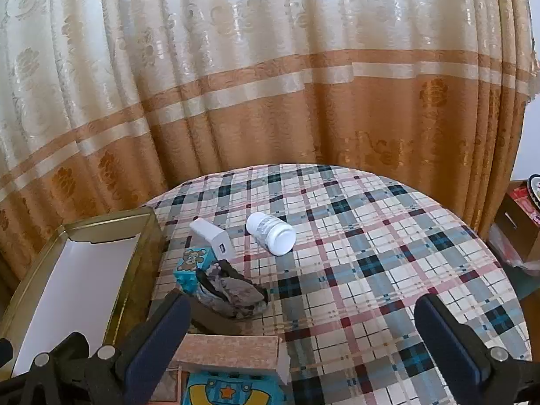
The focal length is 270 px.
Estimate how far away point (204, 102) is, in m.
0.442
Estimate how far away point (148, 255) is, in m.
0.273
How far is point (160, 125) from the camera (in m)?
0.460
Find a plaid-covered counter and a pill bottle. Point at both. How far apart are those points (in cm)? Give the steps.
Plaid-covered counter: at (387, 266), depth ≈ 25.0 cm
Pill bottle: at (271, 233), depth ≈ 27.3 cm
Gap across the image ≈ 11.8 cm
Depth gap = 27.3 − 25.0 = 2.3 cm
Straight-line distance = √(gap across the image² + depth gap²) = √(11.8² + 2.3²) = 12.0 cm
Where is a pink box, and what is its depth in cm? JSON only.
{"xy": [234, 349], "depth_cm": 16.1}
